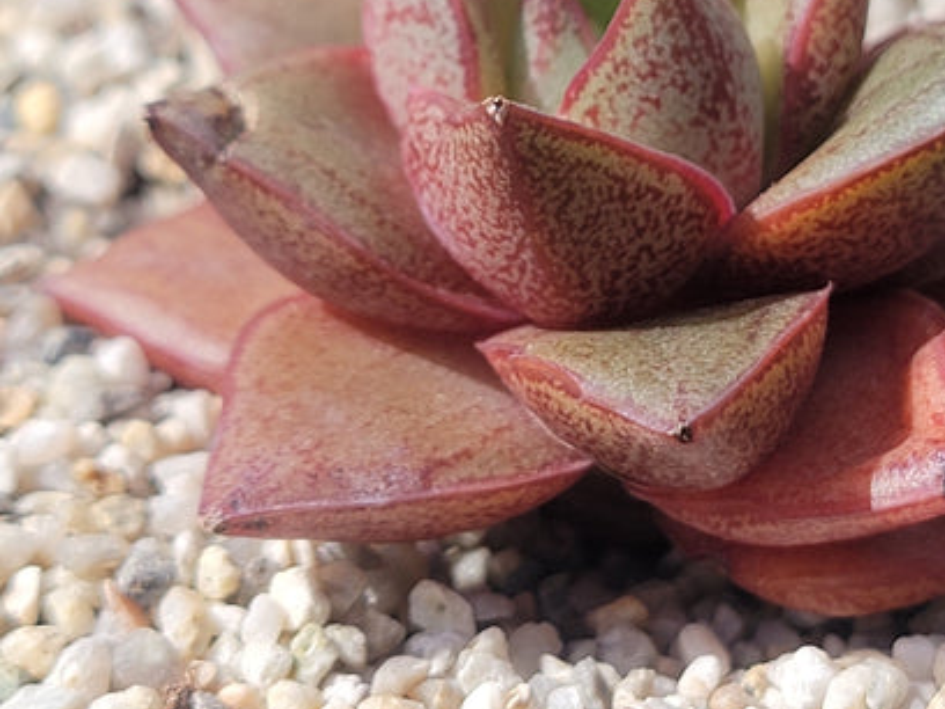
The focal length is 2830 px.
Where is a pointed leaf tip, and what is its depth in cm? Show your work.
Position in the image: (670, 385)
Opposite edges: (513, 390), (814, 371)
Size in the image = √((814 - 513)² + (390 - 371)²) = 302 px
Physical size ≈ 1.9 cm
Distance = focal length · physical size / size in the image = 2830 · 1.9 / 302 = 17.8 cm
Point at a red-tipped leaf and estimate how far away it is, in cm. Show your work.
Position in the image: (369, 436)
Opposite edges: (221, 418), (587, 464)
Size in the image = √((587 - 221)² + (464 - 418)²) = 369 px
Physical size ≈ 2.5 cm
Distance = focal length · physical size / size in the image = 2830 · 2.5 / 369 = 19.2 cm
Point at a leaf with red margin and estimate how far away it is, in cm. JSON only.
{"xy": [927, 545], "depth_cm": 19.1}
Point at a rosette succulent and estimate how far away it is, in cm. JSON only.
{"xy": [619, 214], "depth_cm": 18.2}
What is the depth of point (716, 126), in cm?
18.9
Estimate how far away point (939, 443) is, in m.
0.180
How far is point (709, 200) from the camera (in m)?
0.185
